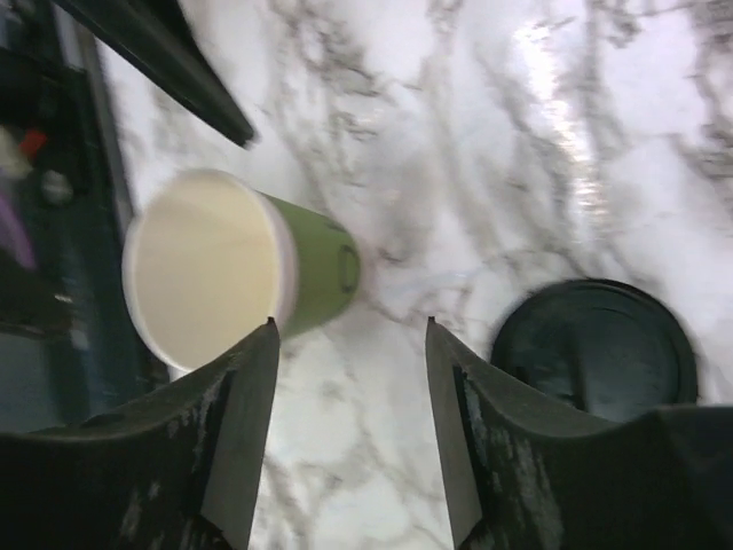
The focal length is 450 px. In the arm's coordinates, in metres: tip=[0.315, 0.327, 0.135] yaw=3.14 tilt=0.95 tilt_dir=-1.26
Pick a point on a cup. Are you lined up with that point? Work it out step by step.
Cup: at (222, 257)
Where the gripper would land, going straight down: (443, 313)
Error right in the picture: about -0.108 m
Error up in the picture: about 0.034 m
Picture right, in the arm's axes = (cos(yaw), sin(yaw)) = (cos(3.14), sin(3.14)) = (-1.000, 0.002)
Picture up, in the arm's axes = (-sin(yaw), cos(yaw)) = (-0.002, -1.000)
Move = error right * picture right + error up * picture up = -0.108 * (-1.000, 0.002) + 0.034 * (-0.002, -1.000) = (0.108, -0.034) m
New position = tip + move = (0.315, 0.327) + (0.108, -0.034) = (0.423, 0.293) m
Distance to move = sqrt(0.108^2 + (-0.034)^2) = 0.113 m
Lined up (within 0.02 m)? 0.113 >= 0.02, so no
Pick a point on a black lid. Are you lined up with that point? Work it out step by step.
Black lid: at (591, 343)
Where the gripper would land, going straight down: (443, 313)
Error right in the picture: about 0.077 m
Error up in the picture: about -0.013 m
Picture right, in the arm's axes = (cos(yaw), sin(yaw)) = (cos(3.14), sin(3.14)) = (-1.000, 0.002)
Picture up, in the arm's axes = (-sin(yaw), cos(yaw)) = (-0.002, -1.000)
Move = error right * picture right + error up * picture up = 0.077 * (-1.000, 0.002) + (-0.013) * (-0.002, -1.000) = (-0.077, 0.013) m
New position = tip + move = (0.315, 0.327) + (-0.077, 0.013) = (0.238, 0.340) m
Distance to move = sqrt((-0.077)^2 + 0.013^2) = 0.078 m
Lined up (within 0.02 m)? 0.078 >= 0.02, so no
